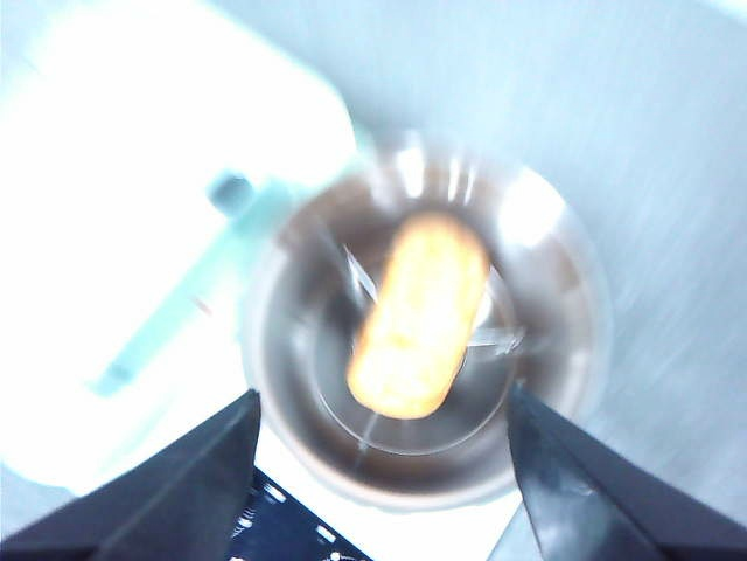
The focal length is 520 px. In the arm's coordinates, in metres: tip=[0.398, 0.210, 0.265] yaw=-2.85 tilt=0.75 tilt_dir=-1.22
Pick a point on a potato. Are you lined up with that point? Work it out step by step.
Potato: at (420, 313)
Going straight down, the gripper lands at: (396, 449)
Offset right in the picture: about 0.011 m
Offset up in the picture: about 0.052 m
Picture right, in the arm's axes = (cos(yaw), sin(yaw)) = (cos(-2.85), sin(-2.85)) = (-0.958, -0.287)
Picture up, in the arm's axes = (-sin(yaw), cos(yaw)) = (0.287, -0.958)
Move = offset right * picture right + offset up * picture up = 0.011 * (-0.958, -0.287) + 0.052 * (0.287, -0.958) = (0.004, -0.053) m
New position = tip + move = (0.398, 0.210) + (0.004, -0.053) = (0.402, 0.157) m
Length of the move = sqrt(0.004^2 + (-0.053)^2) = 0.053 m
Lined up (within 0.02 m)? 0.053 >= 0.02, so no
